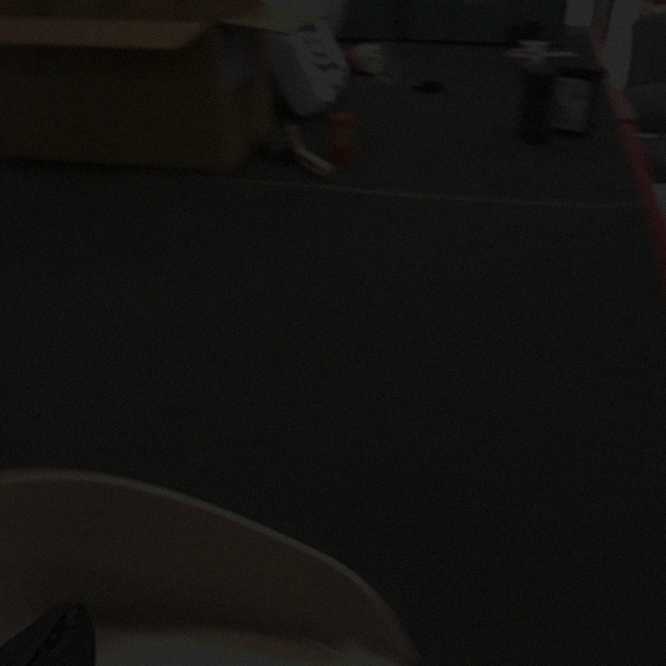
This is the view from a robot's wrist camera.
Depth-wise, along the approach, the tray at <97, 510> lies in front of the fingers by 6 inches.
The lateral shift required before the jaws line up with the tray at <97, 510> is 4 inches to the left.
